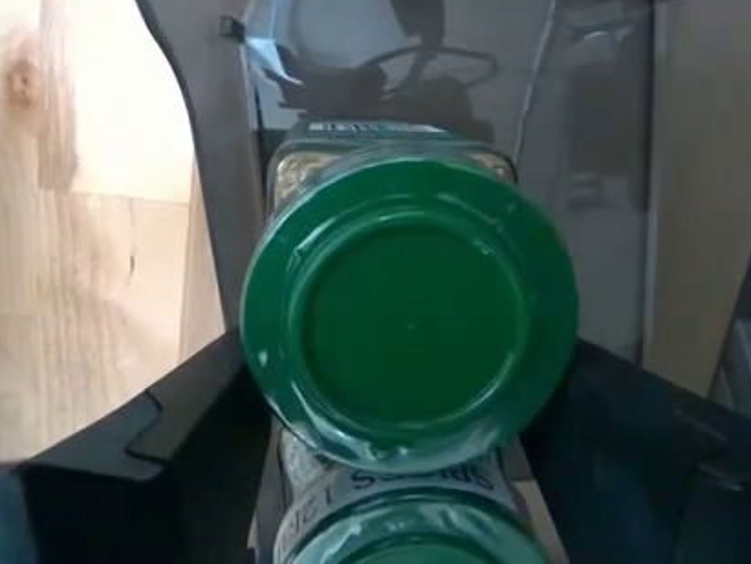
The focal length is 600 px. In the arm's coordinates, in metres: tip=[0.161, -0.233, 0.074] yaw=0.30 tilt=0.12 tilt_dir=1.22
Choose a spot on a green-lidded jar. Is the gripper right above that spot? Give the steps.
Green-lidded jar: pixel (407, 317)
Where the gripper would land: (380, 344)
Error right in the image ≈ -0.002 m
Error up in the image ≈ 0.018 m
Image right, in the arm's axes = (cos(yaw), sin(yaw)) = (cos(0.30), sin(0.30)) = (0.955, 0.296)
Image up, in the arm's axes = (-sin(yaw), cos(yaw)) = (-0.296, 0.955)
Move = error right × image right + error up × image up = -0.002 × (0.955, 0.296) + 0.018 × (-0.296, 0.955) = (-0.007, 0.017) m
Goal = tip + move = (0.161, -0.233) + (-0.007, 0.017) = (0.154, -0.216) m
Distance to move = √((-0.007)² + 0.017²) = 0.018 m
Lined up (within 0.02 m)? 0.018 < 0.02, so yes
